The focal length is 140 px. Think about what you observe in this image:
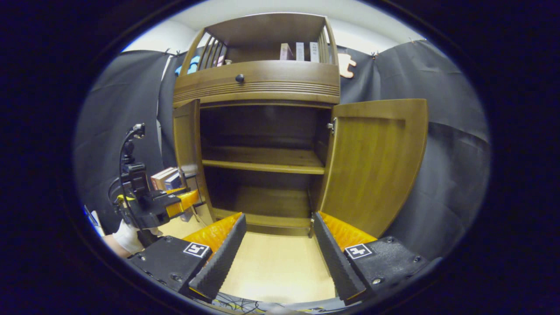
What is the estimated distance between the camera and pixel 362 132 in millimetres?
235

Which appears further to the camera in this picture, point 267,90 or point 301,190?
point 301,190

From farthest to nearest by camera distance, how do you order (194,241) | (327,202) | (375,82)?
(375,82) → (327,202) → (194,241)

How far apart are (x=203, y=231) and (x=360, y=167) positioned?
10.88 inches

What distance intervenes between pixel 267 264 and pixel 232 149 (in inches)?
23.59

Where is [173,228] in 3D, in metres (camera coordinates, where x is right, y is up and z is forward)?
(-0.550, -0.390, 0.466)

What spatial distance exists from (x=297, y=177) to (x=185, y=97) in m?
0.741

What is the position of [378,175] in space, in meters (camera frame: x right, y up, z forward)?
(0.160, -0.026, 0.188)

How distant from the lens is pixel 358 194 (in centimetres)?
23.8

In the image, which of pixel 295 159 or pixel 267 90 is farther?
pixel 295 159

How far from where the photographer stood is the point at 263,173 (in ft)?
2.744

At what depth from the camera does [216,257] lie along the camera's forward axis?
0.065 m

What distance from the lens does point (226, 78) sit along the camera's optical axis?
34.5cm

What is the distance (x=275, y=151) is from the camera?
647 millimetres

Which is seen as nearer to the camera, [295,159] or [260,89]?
[260,89]

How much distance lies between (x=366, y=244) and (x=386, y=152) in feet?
0.555

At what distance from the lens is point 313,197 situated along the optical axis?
2.023 ft

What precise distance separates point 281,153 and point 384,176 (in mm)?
467

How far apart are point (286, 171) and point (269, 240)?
376 mm

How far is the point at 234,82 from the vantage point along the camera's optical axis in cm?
34.9

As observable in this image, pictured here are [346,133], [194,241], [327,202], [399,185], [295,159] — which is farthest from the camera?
[295,159]

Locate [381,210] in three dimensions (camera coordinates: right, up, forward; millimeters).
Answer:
(159, -88, 166)

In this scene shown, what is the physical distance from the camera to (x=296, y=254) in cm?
44.1
